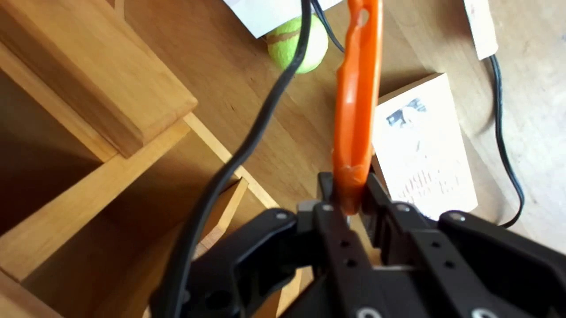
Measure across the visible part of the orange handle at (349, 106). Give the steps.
Physical size ≈ 1.5 cm
Edge pixels: (336, 105), (373, 108)
Size in the image = √((373 - 336)² + (108 - 105)²) = 37 px
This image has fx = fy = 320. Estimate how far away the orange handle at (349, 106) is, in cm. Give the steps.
Depth = focal length · physical size / size in the image = 320 · 1.5 / 37 = 13.0 cm
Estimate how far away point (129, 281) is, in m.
0.270
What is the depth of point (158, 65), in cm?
23.6
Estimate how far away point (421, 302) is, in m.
0.083
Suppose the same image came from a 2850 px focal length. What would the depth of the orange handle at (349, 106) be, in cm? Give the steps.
Depth = focal length · physical size / size in the image = 2850 · 1.5 / 37 = 115.5 cm
